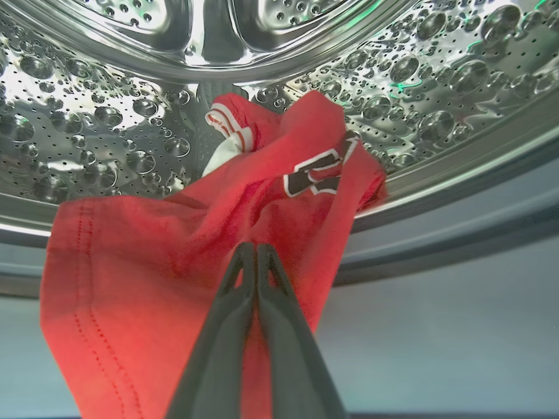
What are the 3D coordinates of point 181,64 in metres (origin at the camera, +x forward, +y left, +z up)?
(0.336, 0.116, 0.172)

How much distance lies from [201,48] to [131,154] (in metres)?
0.15

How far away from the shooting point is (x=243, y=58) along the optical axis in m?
0.35

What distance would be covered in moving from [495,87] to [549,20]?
49 millimetres

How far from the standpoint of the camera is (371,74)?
0.31 m

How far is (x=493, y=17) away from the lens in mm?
224

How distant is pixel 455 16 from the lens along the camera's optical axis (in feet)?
0.82

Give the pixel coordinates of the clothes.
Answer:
(149, 251)

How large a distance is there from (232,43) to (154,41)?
0.09m

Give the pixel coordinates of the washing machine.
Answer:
(4, 116)

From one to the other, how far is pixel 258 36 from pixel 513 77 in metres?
0.25

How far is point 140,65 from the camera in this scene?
31.9cm

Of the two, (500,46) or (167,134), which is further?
(167,134)

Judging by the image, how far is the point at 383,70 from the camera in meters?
0.31

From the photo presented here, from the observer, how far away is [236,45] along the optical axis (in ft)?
1.10

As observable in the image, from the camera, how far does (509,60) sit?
22.0cm

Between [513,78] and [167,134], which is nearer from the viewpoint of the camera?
[513,78]

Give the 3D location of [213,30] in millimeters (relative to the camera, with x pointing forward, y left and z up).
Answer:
(321, 73, 201)

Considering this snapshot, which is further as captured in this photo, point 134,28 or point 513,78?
point 134,28
